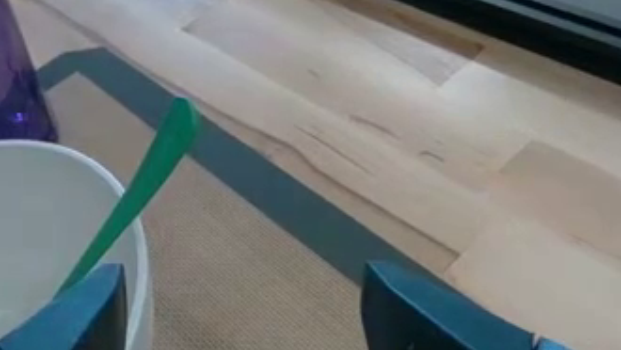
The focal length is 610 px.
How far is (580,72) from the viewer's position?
331 mm

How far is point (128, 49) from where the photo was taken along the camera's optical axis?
1.266ft

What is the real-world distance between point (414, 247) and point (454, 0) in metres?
0.161

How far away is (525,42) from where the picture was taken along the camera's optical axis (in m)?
0.345

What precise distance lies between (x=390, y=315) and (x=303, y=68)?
27.1 cm

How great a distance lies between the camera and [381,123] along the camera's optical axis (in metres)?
0.320

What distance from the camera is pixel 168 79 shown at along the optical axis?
1.183ft

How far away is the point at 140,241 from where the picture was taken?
18.7cm

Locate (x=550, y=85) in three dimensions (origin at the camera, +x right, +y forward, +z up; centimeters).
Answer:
(11.6, 32.7, 4.4)

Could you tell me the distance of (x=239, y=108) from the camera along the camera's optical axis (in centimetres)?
33.8

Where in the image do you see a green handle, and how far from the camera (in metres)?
(138, 196), 0.190 metres

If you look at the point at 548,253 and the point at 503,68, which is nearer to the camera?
the point at 548,253

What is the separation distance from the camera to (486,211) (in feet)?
0.913

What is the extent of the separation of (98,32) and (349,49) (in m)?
0.173

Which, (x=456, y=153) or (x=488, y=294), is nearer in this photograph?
(x=488, y=294)

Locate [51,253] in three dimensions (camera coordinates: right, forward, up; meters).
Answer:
(-0.104, 0.231, -0.031)

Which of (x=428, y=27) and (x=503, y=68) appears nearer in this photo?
(x=503, y=68)
